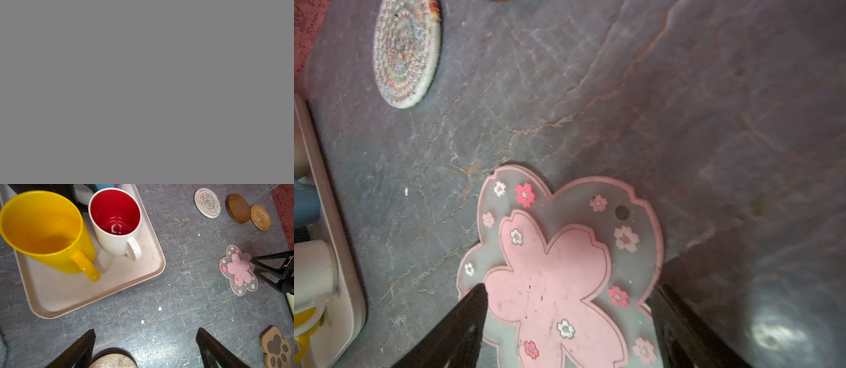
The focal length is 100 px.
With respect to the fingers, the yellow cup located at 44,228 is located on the left.
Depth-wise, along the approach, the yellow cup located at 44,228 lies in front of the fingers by 0.118 m.
